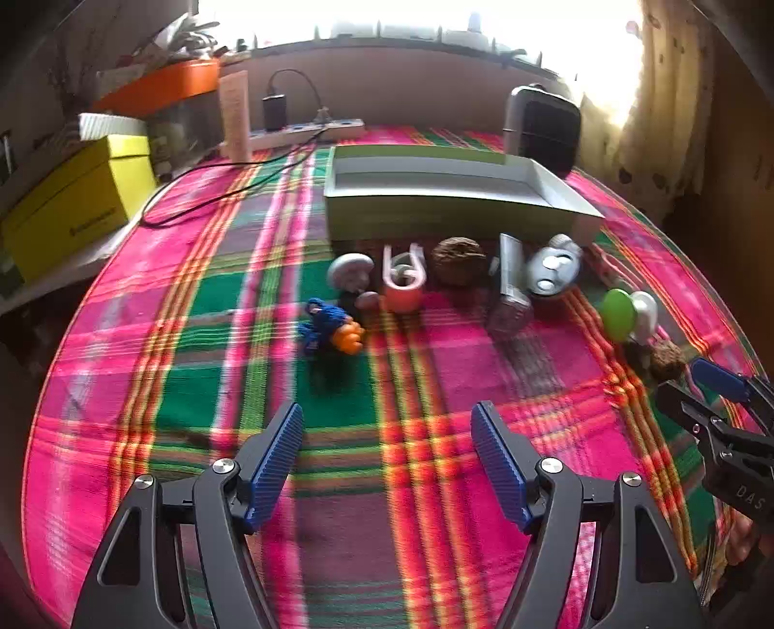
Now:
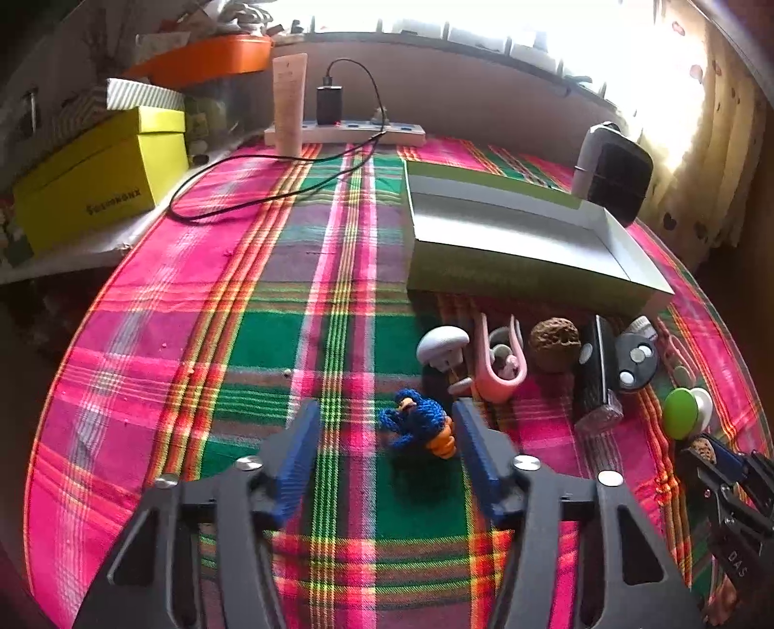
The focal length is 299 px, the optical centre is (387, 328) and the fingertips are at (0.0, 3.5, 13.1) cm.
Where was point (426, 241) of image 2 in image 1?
[334, 196]
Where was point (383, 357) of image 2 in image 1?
[306, 290]
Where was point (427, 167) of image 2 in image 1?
[354, 148]
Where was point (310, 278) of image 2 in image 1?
[253, 247]
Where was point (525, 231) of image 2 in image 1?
[449, 188]
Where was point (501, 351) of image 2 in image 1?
[403, 269]
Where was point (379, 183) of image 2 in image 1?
[317, 171]
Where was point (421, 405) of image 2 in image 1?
[323, 307]
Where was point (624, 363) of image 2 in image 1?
[540, 272]
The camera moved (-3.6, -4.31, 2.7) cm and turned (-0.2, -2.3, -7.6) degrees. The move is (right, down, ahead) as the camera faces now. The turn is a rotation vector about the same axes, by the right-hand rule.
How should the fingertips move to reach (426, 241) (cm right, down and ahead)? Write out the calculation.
Match in image 1: (334, 196)
Lens distortion: too large to triangulate
Depth by eye ≈ 15.0 cm
Right of the camera ≈ 2.0 cm
Down from the camera ≈ -4.6 cm
Offset = (right, down, depth) - fingertips = (2.0, -4.6, 15.0) - (0.0, 3.5, 13.1) = (2.0, -8.1, 1.9) cm
Between the fingers? no
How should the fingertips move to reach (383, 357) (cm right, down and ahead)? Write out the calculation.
Match in image 1: (306, 290)
Lens distortion: small
Corrected for the turn = (306, 290) rotated by (0.2, 2.3, 7.6) degrees = (324, 280)
Disparity in y = 280 - 357 = -77 px
Pixels from centre = 280 - 328 = -48 px
Depth = (focal length * move down - pixels from centre * move ahead) / disparity = (299 * (-4.31) - (-48) * 2.7) / (-77) = (-1288.69 - (-129.6)) / (-77) = -1159.09 / (-77) = 15.1 cm
Right of the camera = (x - centre x) * depth / focal length = (383 - 387) * 15.1 / 299 = -0.2 cm
Down from the camera = (y - centre y) * depth / focal length = (357 - 328) * 15.1 / 299 = 1.5 cm
Offset = (right, down, depth) - fingertips = (-0.2, 1.5, 15.1) - (0.0, 3.5, 13.1) = (-0.2, -2.0, 2.0) cm
Between the fingers? no
